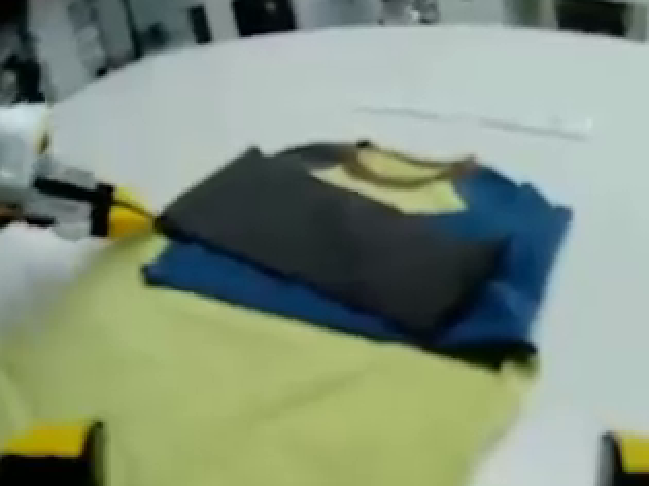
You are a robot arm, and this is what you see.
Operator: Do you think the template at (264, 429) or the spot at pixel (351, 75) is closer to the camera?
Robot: The template at (264, 429) is closest.
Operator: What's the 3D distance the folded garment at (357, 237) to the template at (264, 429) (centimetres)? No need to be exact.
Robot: About 15 centimetres, straight-line.
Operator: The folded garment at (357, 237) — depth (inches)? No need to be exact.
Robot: I'd say 12 inches.
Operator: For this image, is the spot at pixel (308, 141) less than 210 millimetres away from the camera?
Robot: nope
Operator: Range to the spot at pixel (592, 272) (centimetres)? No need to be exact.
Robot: Maybe 24 centimetres.
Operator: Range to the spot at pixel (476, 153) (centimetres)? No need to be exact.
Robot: I'd estimate 40 centimetres.
